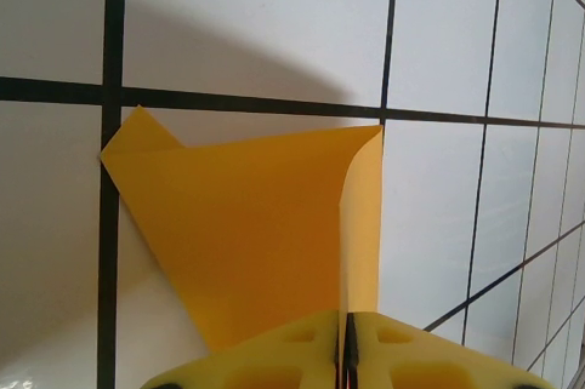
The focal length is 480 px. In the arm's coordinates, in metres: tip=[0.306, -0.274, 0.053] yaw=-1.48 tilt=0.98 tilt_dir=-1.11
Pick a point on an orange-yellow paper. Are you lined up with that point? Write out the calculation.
Orange-yellow paper: pixel (259, 227)
Going straight down, the gripper lands at: (251, 296)
Gap right in the image ≈ 0.001 m
Gap up in the image ≈ 0.016 m
Image right, in the arm's axes = (cos(yaw), sin(yaw)) = (cos(-1.48), sin(-1.48)) = (0.091, -0.996)
Image up, in the arm's axes = (-sin(yaw), cos(yaw)) = (0.996, 0.091)
Move = gap right × image right + gap up × image up = 0.001 × (0.091, -0.996) + 0.016 × (0.996, 0.091) = (0.016, 0.000) m
New position = tip + move = (0.306, -0.274) + (0.016, 0.000) = (0.322, -0.274) m
Length of the move = √(0.016² + 0.000²) = 0.016 m
Lined up (within 0.02 m)? 0.016 < 0.02, so yes
